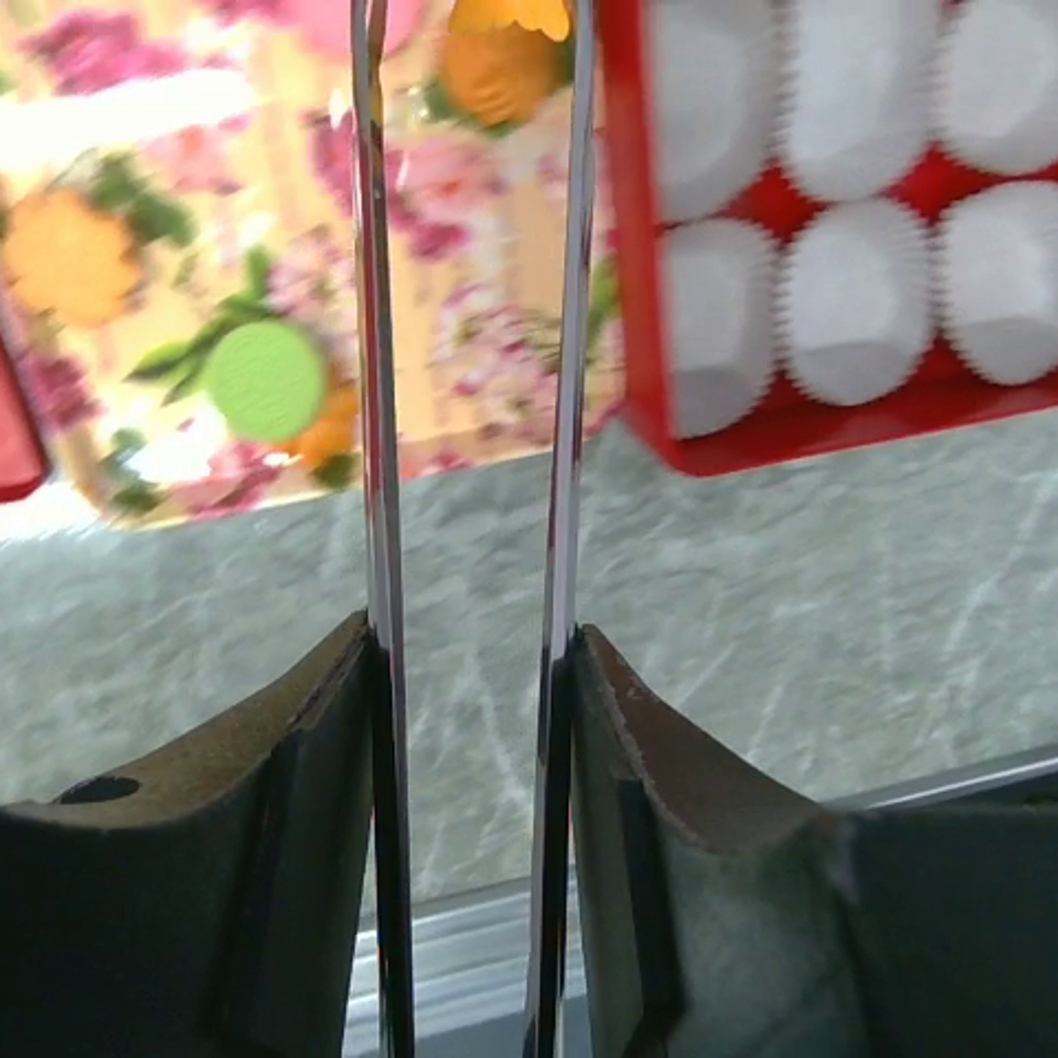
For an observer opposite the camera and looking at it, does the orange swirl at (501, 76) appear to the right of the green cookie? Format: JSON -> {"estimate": "no"}
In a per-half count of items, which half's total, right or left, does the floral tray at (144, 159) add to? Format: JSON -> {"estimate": "left"}
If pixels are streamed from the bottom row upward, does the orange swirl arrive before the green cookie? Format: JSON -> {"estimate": "no"}
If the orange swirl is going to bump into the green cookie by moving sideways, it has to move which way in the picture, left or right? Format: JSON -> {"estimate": "left"}
